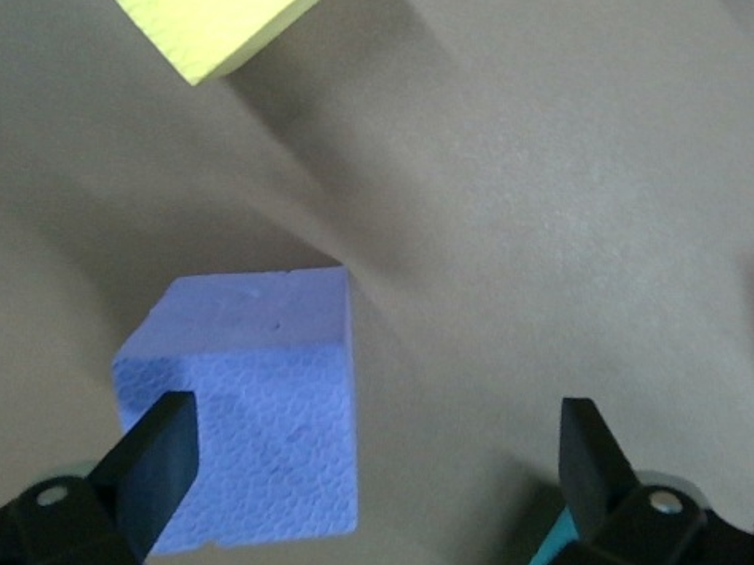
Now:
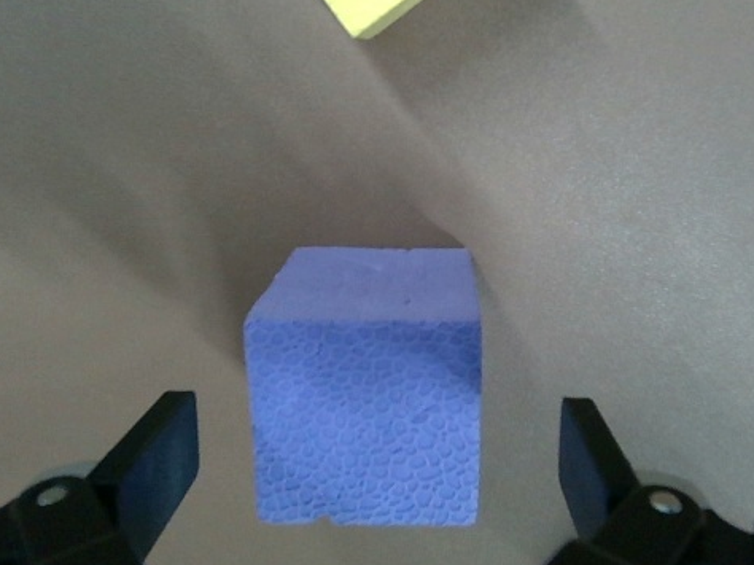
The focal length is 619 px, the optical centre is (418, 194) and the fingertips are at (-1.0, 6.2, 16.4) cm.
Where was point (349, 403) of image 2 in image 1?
[223, 430]
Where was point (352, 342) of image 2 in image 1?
[221, 373]
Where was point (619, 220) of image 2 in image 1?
[486, 228]
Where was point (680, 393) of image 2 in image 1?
[556, 383]
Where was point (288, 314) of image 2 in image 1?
[157, 350]
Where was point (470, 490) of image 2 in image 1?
[347, 500]
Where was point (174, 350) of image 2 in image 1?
[57, 391]
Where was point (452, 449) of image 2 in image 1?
[327, 463]
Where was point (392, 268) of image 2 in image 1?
[268, 292]
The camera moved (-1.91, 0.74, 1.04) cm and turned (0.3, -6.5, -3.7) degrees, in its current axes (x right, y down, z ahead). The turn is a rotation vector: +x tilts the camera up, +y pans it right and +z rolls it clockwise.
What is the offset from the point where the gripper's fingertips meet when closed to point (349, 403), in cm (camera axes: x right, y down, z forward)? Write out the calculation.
In image 1: (223, 430)
Lens distortion: small
With the camera's turn undone = (223, 430) rotated by (-0.3, 6.5, 3.7) degrees = (283, 416)
Disparity in x = 283 - 349 = -66 px
Pixels from centre = 283 - 418 = -135 px
Depth = (focal length * move right - pixels from centre * move ahead) / disparity = (619 * (-1.91) - (-135) * 1.04) / (-66) = (-1182.29 - (-140.4)) / (-66) = -1041.89 / (-66) = 15.8 cm
Right of the camera = (x - centre x) * depth / focal length = (349 - 418) * 15.8 / 619 = -1.8 cm
Down from the camera = (y - centre y) * depth / focal length = (403 - 194) * 15.8 / 619 = 5.3 cm
Offset = (right, down, depth) - fingertips = (-1.8, 5.3, 15.8) - (-1.0, 6.2, 16.4) = (-0.8, -0.9, -0.6) cm
Would closing now pinch that exact spot? yes
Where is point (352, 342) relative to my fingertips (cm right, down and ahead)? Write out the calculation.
In image 1: (221, 373)
Lens distortion: small
With the camera's turn undone = (221, 373) rotated by (-0.3, 6.5, 3.7) degrees = (285, 361)
Disparity in x = 285 - 352 = -67 px
Pixels from centre = 285 - 418 = -133 px
Depth = (focal length * move right - pixels from centre * move ahead) / disparity = (619 * (-1.91) - (-133) * 1.04) / (-67) = (-1182.29 - (-138.32)) / (-67) = -1043.97 / (-67) = 15.6 cm
Right of the camera = (x - centre x) * depth / focal length = (352 - 418) * 15.6 / 619 = -1.7 cm
Down from the camera = (y - centre y) * depth / focal length = (342 - 194) * 15.6 / 619 = 3.7 cm
Offset = (right, down, depth) - fingertips = (-1.7, 3.7, 15.6) - (-1.0, 6.2, 16.4) = (-0.7, -2.5, -0.8) cm
Would closing now pinch that exact spot? no
